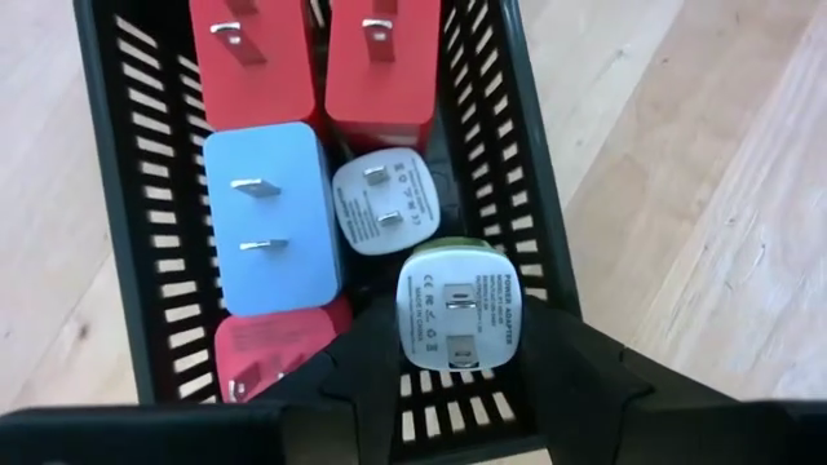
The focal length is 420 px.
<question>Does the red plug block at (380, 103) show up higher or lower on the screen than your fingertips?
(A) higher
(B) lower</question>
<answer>(A) higher</answer>
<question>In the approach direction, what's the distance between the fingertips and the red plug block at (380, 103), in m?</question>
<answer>0.013 m</answer>
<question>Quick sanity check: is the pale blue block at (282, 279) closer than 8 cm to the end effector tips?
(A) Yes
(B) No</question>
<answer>(A) Yes</answer>
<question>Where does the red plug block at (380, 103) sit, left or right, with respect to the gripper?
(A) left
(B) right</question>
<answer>(A) left</answer>
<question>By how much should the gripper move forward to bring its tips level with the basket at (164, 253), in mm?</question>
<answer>15 mm</answer>
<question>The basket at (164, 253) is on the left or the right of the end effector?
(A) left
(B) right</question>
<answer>(A) left</answer>
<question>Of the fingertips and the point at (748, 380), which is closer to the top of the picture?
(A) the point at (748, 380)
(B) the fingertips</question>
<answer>(B) the fingertips</answer>
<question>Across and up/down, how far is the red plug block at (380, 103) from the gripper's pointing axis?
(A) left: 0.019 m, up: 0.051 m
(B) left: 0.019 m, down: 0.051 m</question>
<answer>(A) left: 0.019 m, up: 0.051 m</answer>
